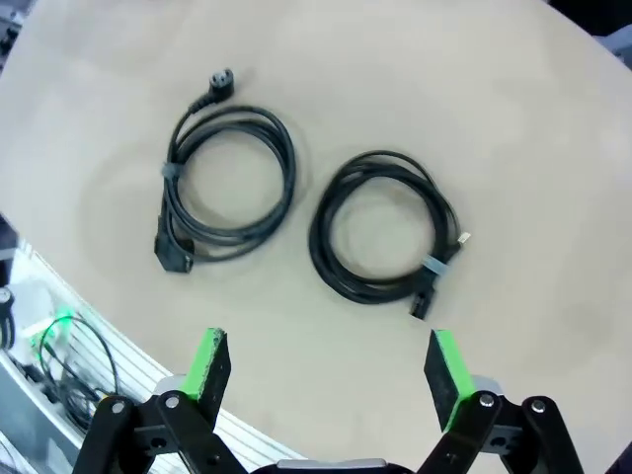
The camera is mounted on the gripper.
Quick check: how far is the surface at (134, 132) from the plug at (229, 178) (inches)?
Answer:
Looks like 5.6 inches.
What distance separates the plug at (229, 178) from the camera (inches)?
Answer:
Its depth is about 13.9 inches.
the surface at (521, 62) vs the surface at (134, 132), which is further away
Answer:
I think the surface at (134, 132).
